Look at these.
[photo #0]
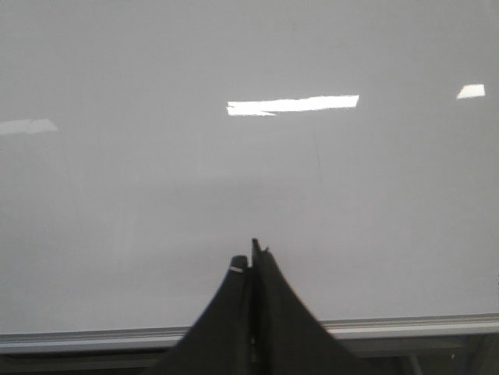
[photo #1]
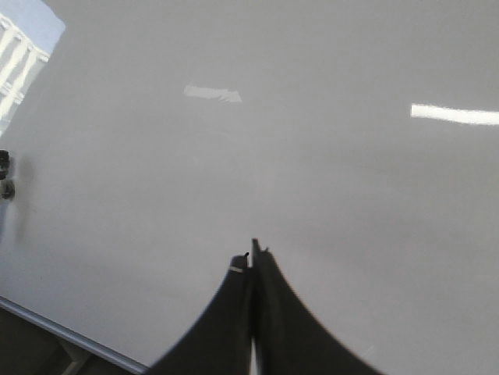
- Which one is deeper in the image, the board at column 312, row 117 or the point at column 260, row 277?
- The board at column 312, row 117
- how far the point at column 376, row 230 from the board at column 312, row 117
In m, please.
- 0.122 metres
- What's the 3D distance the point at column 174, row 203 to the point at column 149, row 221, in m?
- 0.045 metres
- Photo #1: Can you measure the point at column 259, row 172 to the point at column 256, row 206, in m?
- 0.036 metres
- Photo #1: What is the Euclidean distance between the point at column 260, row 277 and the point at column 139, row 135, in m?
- 0.402 metres
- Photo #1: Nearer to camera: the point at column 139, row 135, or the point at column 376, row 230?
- The point at column 376, row 230
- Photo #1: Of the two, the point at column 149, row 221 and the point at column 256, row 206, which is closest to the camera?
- The point at column 256, row 206
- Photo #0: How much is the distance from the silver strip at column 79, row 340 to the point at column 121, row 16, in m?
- 0.304 metres
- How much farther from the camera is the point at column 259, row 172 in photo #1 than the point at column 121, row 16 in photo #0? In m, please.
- 0.063 metres
